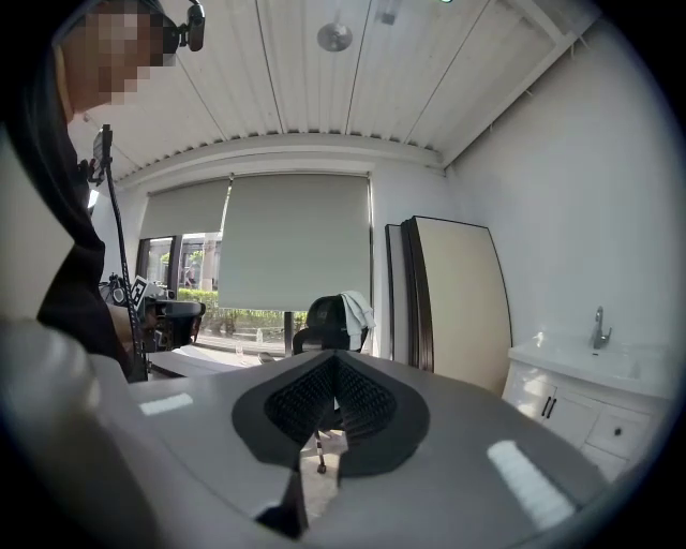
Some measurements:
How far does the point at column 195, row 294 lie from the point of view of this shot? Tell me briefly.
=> Approximately 1.69 m.
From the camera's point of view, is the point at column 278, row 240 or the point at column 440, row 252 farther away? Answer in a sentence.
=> That's the point at column 278, row 240.
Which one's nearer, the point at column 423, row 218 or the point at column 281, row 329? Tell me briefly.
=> Closer: the point at column 423, row 218
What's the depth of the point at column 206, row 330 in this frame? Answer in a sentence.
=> It's roughly 1.67 m from the lens.
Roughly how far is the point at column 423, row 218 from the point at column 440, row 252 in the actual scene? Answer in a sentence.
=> It comes to 0.33 m.
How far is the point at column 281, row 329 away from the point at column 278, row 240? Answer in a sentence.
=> I get 1.02 m.
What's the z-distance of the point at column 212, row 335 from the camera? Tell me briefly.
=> Estimated at 1.68 m.
